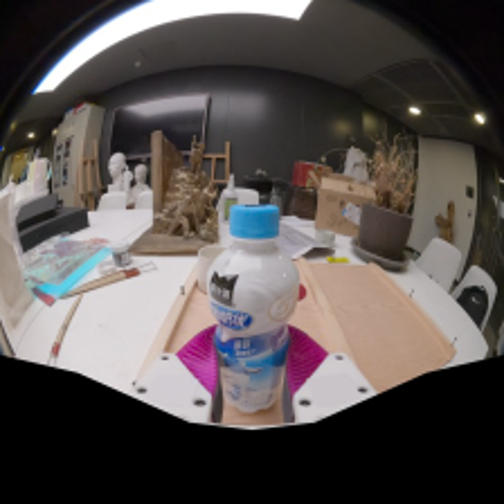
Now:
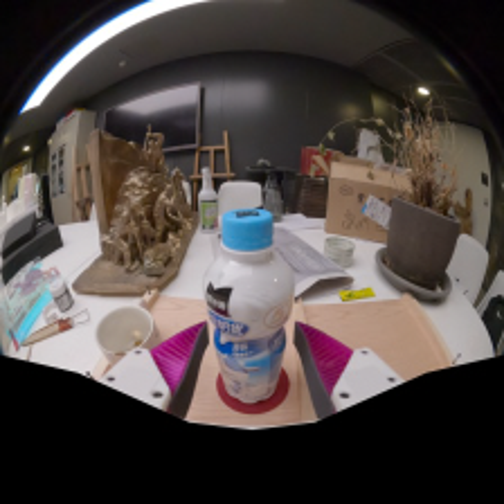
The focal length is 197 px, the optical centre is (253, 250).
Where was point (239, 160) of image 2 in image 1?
[238, 169]
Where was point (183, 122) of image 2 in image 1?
[189, 129]
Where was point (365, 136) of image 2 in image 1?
[353, 153]
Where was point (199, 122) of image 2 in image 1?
[204, 130]
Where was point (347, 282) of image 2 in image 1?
[331, 252]
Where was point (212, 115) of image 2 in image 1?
[217, 125]
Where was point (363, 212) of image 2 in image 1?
[343, 214]
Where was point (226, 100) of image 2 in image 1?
[230, 112]
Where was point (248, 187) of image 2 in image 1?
[248, 193]
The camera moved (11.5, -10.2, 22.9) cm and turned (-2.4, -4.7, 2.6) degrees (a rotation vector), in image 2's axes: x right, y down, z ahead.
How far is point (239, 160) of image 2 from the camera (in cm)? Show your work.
Match in image 1: (238, 169)
Lens distortion: too large to triangulate
Depth ≈ 213.2 cm
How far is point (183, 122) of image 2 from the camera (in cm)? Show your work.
Match in image 1: (189, 129)
Lens distortion: too large to triangulate
Depth ≈ 184.2 cm
